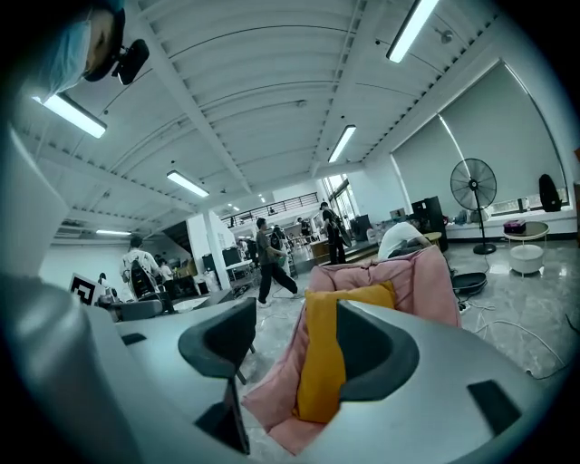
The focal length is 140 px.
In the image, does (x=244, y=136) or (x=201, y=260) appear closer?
(x=244, y=136)

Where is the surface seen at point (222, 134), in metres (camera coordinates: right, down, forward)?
(-1.103, -1.557, 1.743)

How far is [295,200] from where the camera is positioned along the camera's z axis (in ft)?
18.303

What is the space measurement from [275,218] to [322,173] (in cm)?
256.5

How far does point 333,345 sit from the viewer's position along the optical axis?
399 mm

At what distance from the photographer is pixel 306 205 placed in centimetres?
559.1

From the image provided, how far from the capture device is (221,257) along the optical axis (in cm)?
376.3

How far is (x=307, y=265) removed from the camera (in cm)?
390.0

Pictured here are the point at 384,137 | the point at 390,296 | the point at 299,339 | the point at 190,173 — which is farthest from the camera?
the point at 384,137

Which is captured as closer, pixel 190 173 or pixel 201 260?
pixel 190 173

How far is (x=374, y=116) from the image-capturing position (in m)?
2.020

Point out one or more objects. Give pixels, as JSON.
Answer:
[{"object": "pillow", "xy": [323, 362]}, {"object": "seat", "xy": [426, 281]}]

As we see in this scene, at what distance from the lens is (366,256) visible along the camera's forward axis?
3.521 m

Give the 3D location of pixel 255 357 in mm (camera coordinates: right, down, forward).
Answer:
(-384, 1294, 1090)

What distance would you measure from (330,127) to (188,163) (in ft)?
9.024

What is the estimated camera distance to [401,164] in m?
2.855

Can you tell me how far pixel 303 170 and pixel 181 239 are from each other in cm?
467.5

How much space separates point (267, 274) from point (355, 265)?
1986mm
